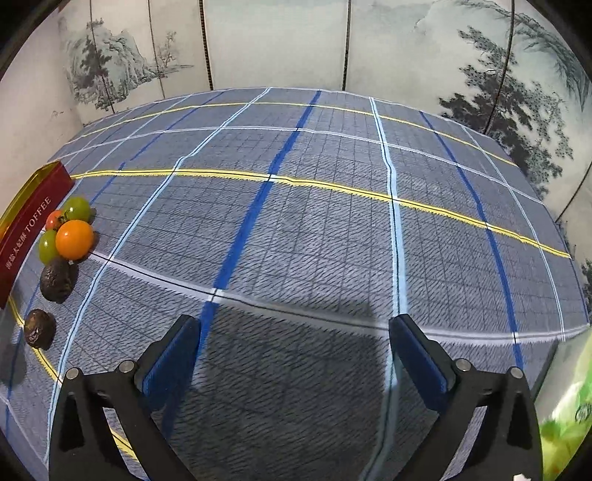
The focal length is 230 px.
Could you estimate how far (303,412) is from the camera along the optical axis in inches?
3.36

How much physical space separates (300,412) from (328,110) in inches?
13.87

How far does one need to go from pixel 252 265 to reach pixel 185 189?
10.5 cm

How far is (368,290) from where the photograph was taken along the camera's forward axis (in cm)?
12.3

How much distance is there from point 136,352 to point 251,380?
0.070m

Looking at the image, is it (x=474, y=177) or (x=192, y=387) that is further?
(x=474, y=177)

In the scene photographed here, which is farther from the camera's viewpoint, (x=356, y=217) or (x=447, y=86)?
(x=447, y=86)

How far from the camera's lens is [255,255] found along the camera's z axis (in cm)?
13.8

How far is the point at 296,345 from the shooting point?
10.6 cm

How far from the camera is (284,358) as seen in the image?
0.101 m

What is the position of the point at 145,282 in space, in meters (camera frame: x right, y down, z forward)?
(-0.097, 0.021, 0.125)

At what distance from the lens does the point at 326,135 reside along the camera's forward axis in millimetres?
235

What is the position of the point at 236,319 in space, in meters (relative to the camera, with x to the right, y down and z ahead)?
(-0.030, 0.036, 0.113)

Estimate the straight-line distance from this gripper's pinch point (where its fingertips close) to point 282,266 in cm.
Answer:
2.9

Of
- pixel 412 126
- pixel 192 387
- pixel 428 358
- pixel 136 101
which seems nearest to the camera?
pixel 428 358

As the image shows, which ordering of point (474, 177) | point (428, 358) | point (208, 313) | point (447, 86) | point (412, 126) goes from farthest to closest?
point (447, 86)
point (412, 126)
point (474, 177)
point (208, 313)
point (428, 358)

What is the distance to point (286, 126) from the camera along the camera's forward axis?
250mm

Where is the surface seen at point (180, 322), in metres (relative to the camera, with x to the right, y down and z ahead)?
(-0.051, 0.032, 0.089)

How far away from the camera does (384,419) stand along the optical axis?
0.263 feet

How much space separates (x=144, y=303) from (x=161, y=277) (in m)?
0.021

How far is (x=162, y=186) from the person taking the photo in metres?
0.185

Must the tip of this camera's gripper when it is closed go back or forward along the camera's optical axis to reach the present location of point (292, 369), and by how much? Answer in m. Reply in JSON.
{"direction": "back", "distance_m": 0.031}

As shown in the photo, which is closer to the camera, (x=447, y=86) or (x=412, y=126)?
(x=412, y=126)

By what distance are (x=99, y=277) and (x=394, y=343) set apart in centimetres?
20.0

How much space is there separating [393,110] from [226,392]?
44.4 cm

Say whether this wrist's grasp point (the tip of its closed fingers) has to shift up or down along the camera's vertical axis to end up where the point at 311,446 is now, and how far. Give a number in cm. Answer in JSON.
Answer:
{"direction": "down", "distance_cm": 5.2}

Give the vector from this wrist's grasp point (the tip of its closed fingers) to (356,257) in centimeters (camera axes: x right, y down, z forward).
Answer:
(3.8, -3.3, 0.7)
